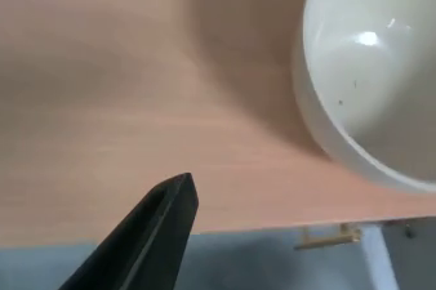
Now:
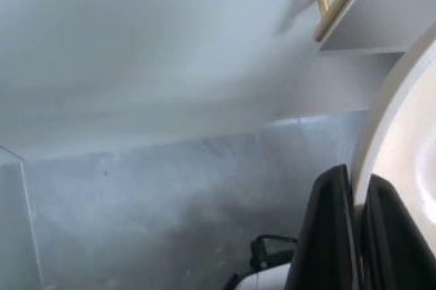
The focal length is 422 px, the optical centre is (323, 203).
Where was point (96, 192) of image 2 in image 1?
out of view
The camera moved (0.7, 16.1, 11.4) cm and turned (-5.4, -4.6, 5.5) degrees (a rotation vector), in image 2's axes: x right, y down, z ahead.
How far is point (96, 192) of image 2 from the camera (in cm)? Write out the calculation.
Same point in image 1: out of view, so can't triangulate
Estimated depth ~ 78.0 cm
